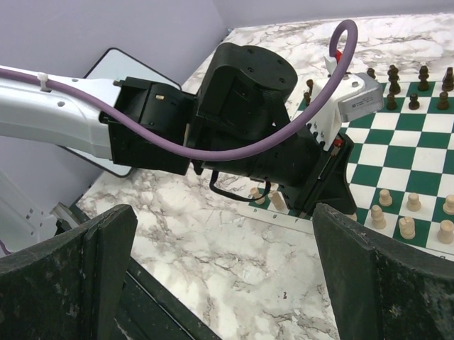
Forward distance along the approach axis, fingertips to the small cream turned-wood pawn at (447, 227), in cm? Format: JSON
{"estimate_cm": 8.9}
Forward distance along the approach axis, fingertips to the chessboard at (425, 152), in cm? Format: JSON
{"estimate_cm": 21.7}
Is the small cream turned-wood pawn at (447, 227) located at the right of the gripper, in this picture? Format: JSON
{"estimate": true}
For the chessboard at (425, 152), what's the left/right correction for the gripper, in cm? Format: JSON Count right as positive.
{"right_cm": 27.7}
